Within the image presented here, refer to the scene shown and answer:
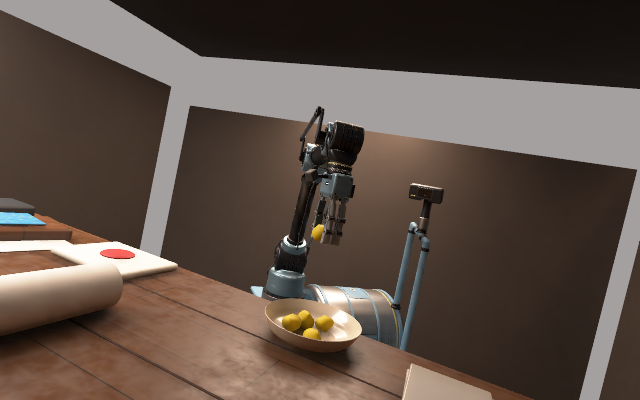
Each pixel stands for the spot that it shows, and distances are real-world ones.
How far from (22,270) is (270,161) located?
7.656 ft

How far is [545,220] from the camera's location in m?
2.375

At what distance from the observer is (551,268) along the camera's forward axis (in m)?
2.351

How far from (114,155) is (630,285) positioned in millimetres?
3703

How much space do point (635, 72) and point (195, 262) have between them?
370.4 cm

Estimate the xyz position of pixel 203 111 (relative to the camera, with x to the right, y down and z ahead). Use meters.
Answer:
(-1.173, -0.891, 3.504)

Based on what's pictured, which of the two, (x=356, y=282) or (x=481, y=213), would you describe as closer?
(x=481, y=213)

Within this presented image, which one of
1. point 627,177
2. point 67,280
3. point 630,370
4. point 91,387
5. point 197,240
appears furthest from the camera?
point 197,240

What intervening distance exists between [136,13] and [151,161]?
1.249 m

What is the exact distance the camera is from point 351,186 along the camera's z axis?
864 mm

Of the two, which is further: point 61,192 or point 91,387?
point 61,192

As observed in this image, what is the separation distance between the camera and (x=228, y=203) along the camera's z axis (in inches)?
131.73

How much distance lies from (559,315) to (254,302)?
223.5 centimetres

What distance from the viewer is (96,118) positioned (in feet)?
8.941

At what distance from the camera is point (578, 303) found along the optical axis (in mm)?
2287

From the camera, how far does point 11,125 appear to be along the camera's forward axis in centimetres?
224.0

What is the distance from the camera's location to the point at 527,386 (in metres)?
2.375

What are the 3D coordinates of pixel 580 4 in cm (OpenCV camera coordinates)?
(120.5, -90.4, 160.9)

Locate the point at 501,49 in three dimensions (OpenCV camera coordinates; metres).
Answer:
(1.137, -0.943, 2.179)

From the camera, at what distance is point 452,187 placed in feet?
8.543

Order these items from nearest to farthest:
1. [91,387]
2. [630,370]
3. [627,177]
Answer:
[91,387]
[630,370]
[627,177]

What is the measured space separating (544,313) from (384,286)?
3.576ft

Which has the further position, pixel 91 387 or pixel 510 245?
pixel 510 245
